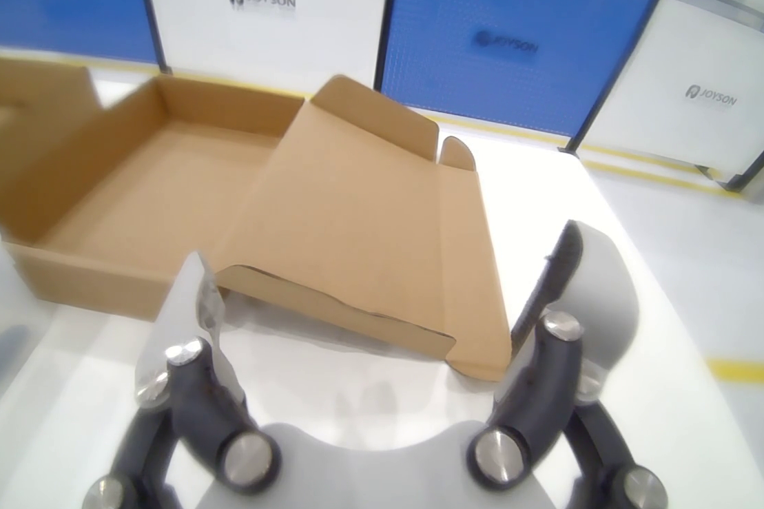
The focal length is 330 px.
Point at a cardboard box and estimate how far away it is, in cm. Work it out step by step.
Location: (324, 209)
Opposite edges: (38, 161), (490, 241)
Size in pixels = √((490 − 38)² + (241 − 161)²) = 459 px
Actual size ≈ 48.6 cm
Distance from the camera = focal length × actual size ÷ size in pixels = 330 × 48.6 ÷ 459 = 34.9 cm
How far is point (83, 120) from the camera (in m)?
0.349
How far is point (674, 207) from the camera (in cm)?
222.8
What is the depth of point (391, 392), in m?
0.265
